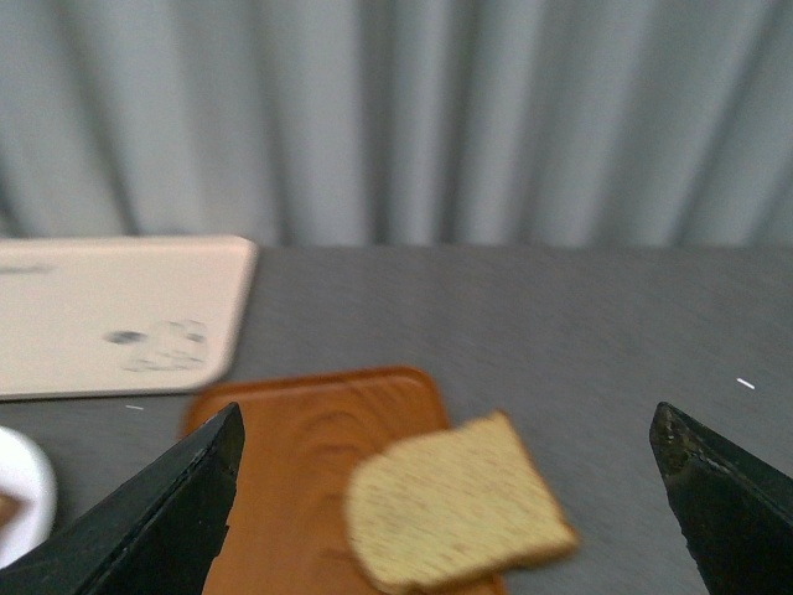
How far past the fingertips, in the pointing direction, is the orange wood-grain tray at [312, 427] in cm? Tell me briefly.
Around 23 cm forward.

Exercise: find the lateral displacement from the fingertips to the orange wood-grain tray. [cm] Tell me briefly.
About 8 cm to the left.

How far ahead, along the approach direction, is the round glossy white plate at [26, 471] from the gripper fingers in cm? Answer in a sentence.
That'd be 16 cm.

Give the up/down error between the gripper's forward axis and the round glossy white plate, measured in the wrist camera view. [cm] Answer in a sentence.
That's 20 cm down, gripper frame.

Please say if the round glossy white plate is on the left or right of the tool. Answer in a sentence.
Pretty sure it's left.

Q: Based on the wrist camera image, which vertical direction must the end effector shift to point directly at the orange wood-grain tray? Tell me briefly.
Down from the camera's view.

